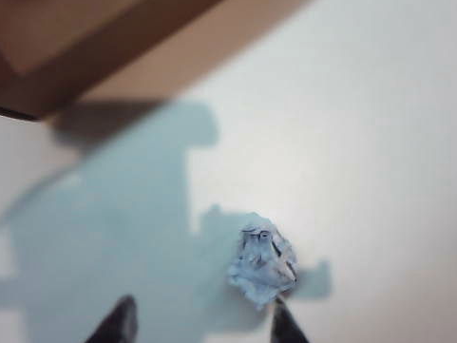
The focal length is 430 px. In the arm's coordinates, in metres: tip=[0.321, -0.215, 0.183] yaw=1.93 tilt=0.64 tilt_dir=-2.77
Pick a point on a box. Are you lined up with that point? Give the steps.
Box: at (30, 43)
Spot straight below the gripper: (229, 244)
Offset right in the image ≈ -0.114 m
Offset up in the image ≈ 0.109 m
Image right, in the arm's axes = (cos(yaw), sin(yaw)) = (cos(1.93), sin(1.93)) = (-0.352, 0.936)
Image up, in the arm's axes = (-sin(yaw), cos(yaw)) = (-0.936, -0.352)
Move = offset right × image right + offset up × image up = -0.114 × (-0.352, 0.936) + 0.109 × (-0.936, -0.352) = (-0.062, -0.145) m
Target = tip + move = (0.321, -0.215) + (-0.062, -0.145) = (0.259, -0.360) m
Length of the move = √((-0.062)² + (-0.145)²) = 0.158 m
Lined up (within 0.02 m)? 0.158 ≥ 0.02, so no
